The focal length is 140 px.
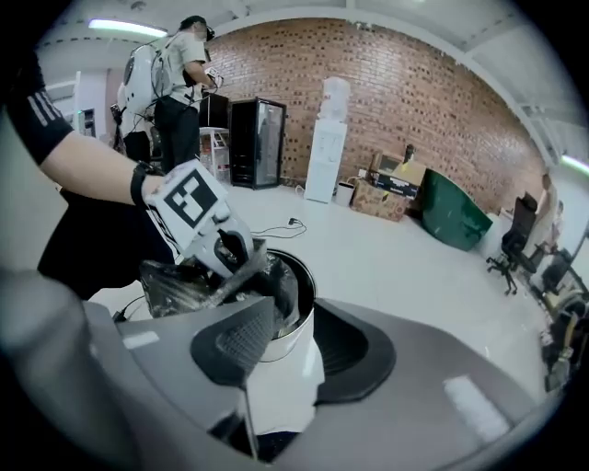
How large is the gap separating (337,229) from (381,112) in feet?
5.033

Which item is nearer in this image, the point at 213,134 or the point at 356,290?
the point at 356,290

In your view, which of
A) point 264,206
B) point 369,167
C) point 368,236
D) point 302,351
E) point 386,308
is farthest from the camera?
point 369,167

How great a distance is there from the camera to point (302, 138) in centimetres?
159.6

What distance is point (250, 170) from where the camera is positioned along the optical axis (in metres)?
1.609

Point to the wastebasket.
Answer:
(277,387)

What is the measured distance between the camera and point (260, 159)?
1.555 m

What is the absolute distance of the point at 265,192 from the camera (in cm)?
163.0

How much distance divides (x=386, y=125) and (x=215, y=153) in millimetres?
2200

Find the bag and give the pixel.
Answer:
(176,286)

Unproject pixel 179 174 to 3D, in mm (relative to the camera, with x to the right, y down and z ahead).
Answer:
(-121, -59, 114)

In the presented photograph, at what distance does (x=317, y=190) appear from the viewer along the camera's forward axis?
1485 mm

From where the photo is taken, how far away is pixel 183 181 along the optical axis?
0.389ft

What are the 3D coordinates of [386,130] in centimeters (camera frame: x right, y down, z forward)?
(108.3, -120.7, 126.3)

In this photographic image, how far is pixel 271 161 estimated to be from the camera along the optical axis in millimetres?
1650

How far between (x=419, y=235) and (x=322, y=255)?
1.269 meters

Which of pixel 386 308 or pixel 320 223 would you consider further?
pixel 320 223

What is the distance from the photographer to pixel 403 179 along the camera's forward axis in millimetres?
1193

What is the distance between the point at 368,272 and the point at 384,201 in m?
0.985
